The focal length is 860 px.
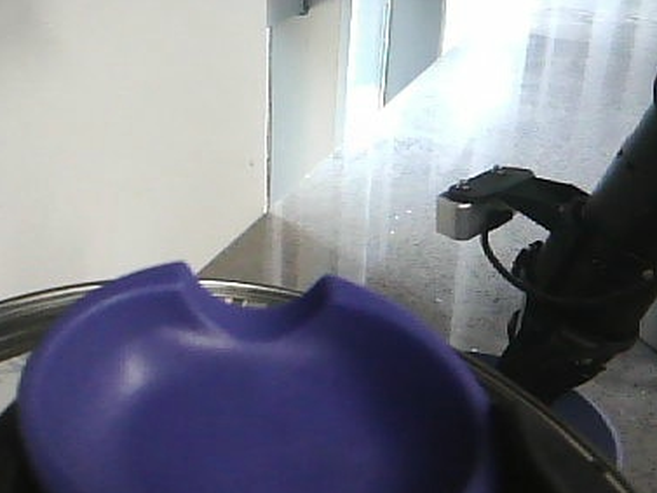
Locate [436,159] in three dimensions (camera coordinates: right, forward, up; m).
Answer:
(0.130, 1.043, 0.105)

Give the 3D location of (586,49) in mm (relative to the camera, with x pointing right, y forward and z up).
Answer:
(457, 1558, 351)

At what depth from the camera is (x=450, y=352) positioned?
122mm

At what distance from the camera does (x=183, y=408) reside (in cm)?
11.4

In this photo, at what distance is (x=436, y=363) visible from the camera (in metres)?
0.119

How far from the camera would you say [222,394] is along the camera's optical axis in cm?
11.8

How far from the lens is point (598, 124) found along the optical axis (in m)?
1.184

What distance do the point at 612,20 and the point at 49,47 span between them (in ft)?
5.016

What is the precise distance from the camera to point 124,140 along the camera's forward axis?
1.986ft

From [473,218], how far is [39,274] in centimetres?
27.6

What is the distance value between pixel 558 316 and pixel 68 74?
0.330 metres

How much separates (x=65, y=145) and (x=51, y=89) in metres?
0.041

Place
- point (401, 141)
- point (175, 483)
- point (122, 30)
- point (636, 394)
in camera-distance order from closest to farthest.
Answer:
point (175, 483) < point (122, 30) < point (636, 394) < point (401, 141)

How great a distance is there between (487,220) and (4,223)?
28.9 centimetres

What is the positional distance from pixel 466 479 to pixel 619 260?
1.293 ft

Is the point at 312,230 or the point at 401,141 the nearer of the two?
the point at 312,230

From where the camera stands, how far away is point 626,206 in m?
0.464

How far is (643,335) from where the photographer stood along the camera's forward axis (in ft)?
2.299

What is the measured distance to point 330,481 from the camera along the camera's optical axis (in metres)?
0.109

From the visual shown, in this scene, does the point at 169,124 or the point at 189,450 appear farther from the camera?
the point at 169,124

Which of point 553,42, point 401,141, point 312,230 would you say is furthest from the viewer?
point 553,42

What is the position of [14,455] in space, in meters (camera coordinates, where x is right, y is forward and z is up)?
(-0.034, 0.092, -0.022)

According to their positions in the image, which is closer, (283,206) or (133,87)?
(133,87)
